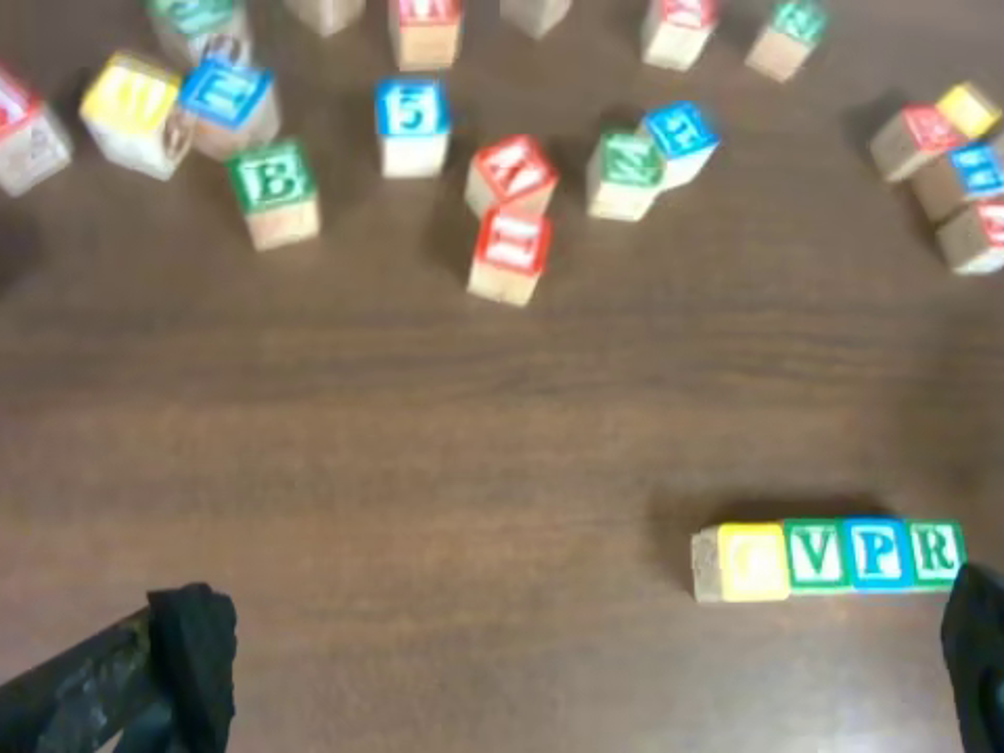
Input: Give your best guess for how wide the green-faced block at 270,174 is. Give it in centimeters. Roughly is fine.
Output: 3 cm.
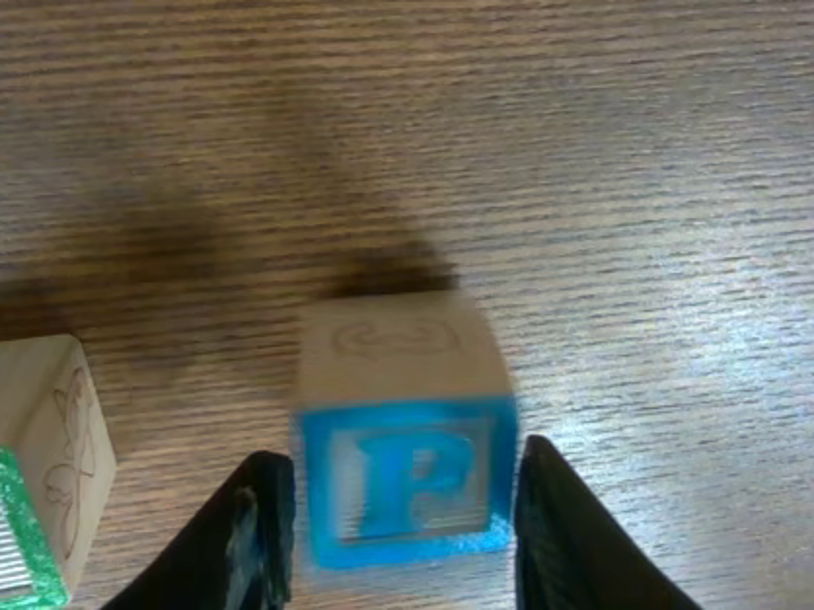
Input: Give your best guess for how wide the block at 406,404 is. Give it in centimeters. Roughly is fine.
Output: 3 cm.
